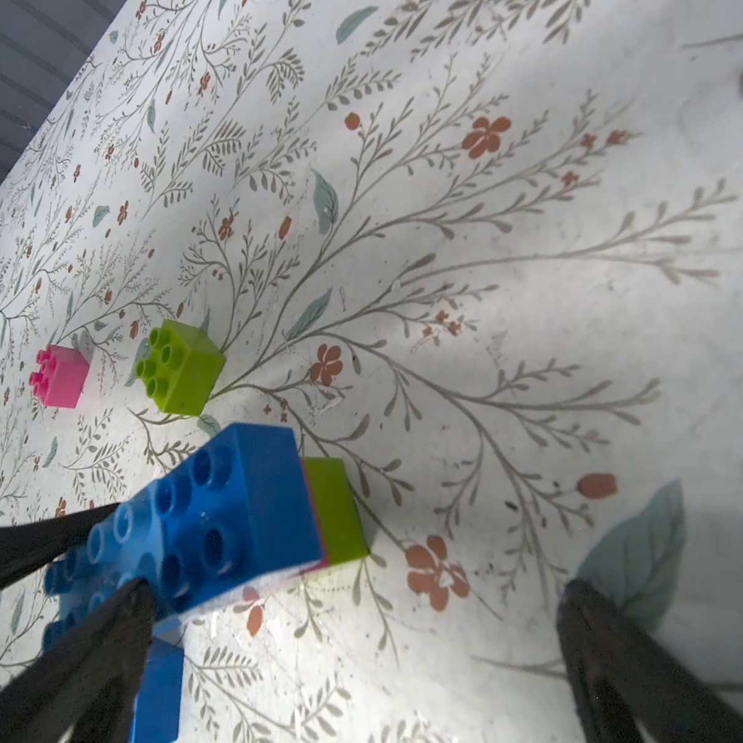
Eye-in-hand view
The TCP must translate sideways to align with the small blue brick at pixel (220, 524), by 0.031 metres left.
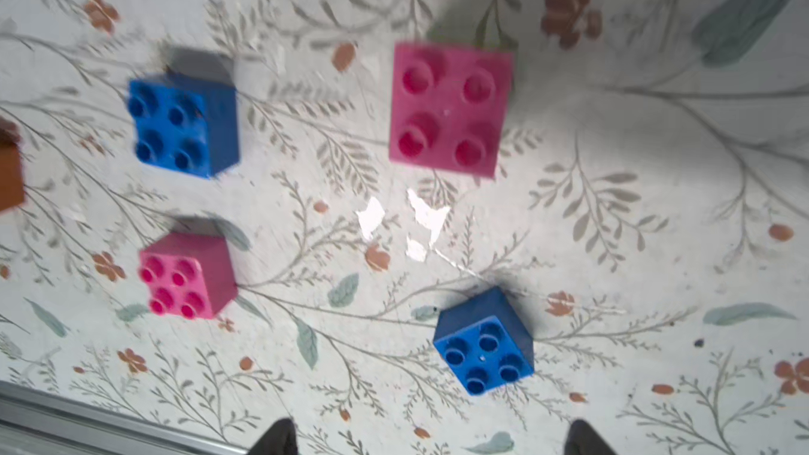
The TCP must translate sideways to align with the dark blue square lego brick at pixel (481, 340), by 0.018 metres right.
